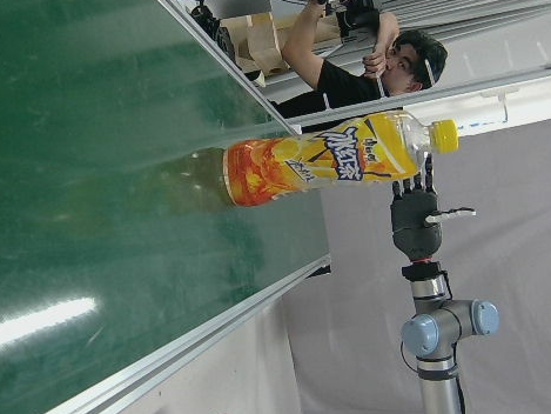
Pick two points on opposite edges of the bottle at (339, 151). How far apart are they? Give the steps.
True size ~ 5.6 cm
Edge pixels: (335, 127), (345, 183)
Size in the image = sqrt((345 - 335)**2 + (183 - 127)**2) = 57 px
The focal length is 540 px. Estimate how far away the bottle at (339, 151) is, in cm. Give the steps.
Depth = focal length * true size / size in the image = 540 * 5.6 / 57 = 53.1 cm
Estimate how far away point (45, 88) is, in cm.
24.9
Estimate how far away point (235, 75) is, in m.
0.651
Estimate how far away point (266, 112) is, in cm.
81.9
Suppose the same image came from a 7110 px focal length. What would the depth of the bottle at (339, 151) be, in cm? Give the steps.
Depth = focal length * true size / size in the image = 7110 * 5.6 / 57 = 698.5 cm
